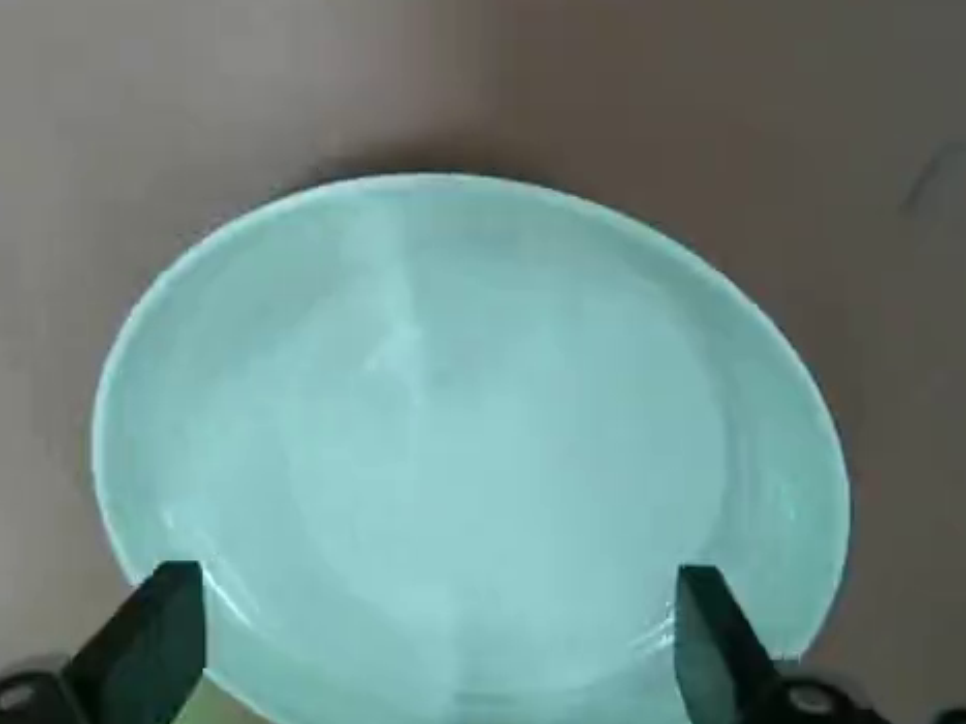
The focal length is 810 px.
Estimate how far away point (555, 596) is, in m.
0.239
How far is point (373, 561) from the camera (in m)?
0.240
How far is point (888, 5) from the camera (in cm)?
16.9
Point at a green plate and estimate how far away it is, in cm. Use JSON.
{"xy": [468, 470], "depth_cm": 22.5}
